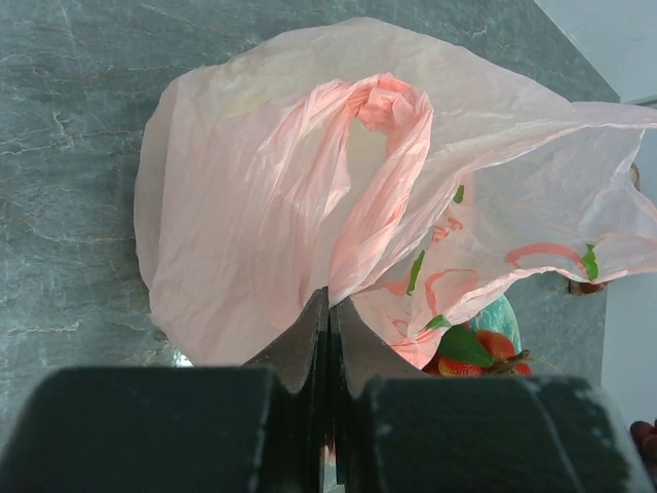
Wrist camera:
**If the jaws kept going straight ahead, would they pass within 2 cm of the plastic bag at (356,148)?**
no

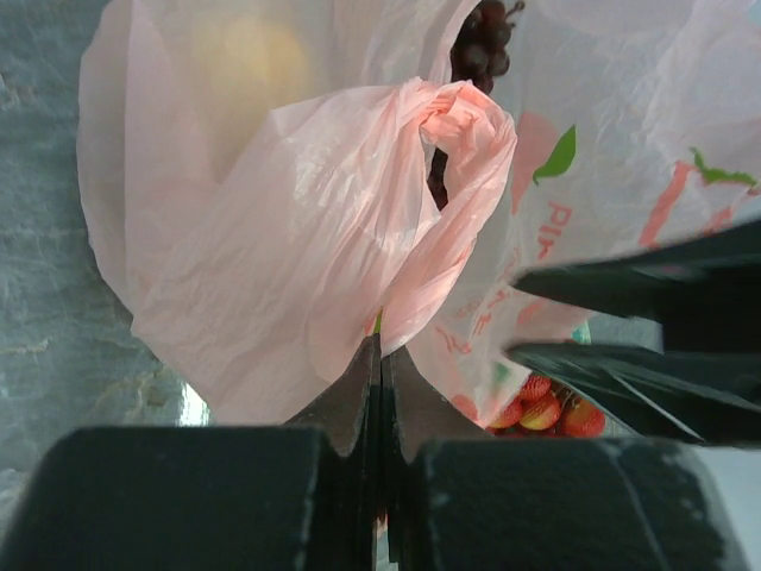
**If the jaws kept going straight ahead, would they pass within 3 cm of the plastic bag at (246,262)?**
no

